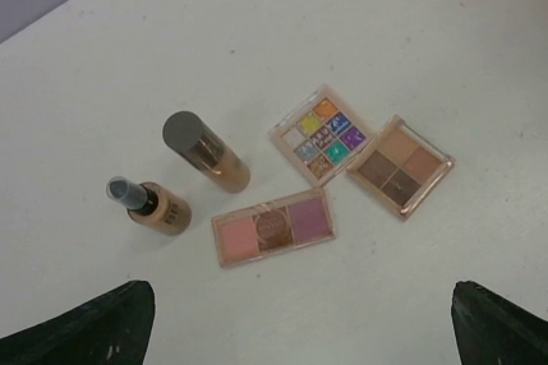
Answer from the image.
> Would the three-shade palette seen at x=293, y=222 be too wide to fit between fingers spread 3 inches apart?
nope
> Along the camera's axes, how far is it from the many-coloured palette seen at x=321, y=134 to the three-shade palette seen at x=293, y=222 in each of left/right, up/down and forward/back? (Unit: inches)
left 1.0; down 3.1; back 0.5
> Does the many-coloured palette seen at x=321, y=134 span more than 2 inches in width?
yep
